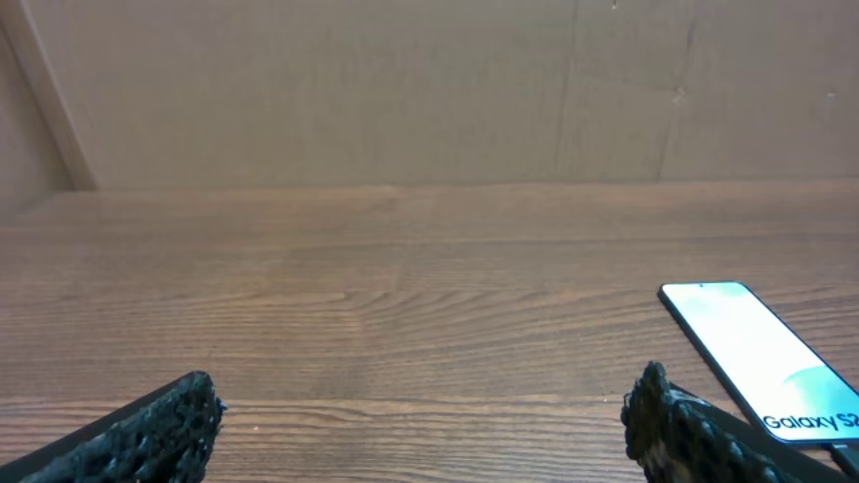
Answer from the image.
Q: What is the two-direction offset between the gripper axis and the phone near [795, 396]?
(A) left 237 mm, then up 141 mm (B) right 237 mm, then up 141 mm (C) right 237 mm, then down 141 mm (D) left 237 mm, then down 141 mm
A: C
